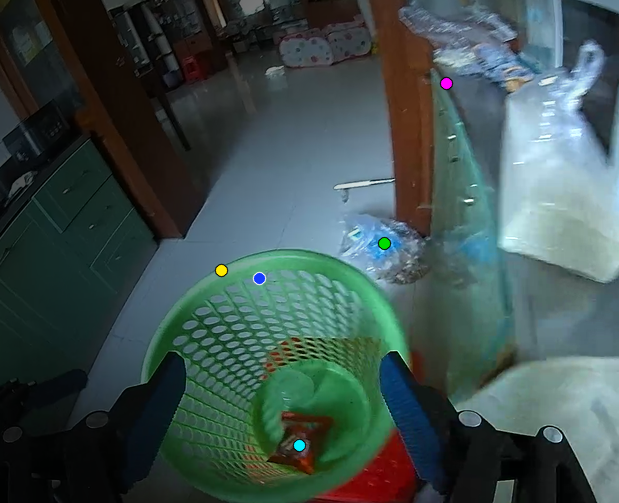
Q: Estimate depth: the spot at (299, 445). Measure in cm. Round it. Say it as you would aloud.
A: Thirty-eight centimetres.
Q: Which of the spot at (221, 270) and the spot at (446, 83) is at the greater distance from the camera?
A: The spot at (446, 83).
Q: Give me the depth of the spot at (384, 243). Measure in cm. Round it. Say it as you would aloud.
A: One hundred twelve centimetres.
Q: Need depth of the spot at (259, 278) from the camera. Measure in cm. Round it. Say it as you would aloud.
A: Thirty-eight centimetres.
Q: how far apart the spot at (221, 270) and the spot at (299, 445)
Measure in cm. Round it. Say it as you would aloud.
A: Twenty-six centimetres.
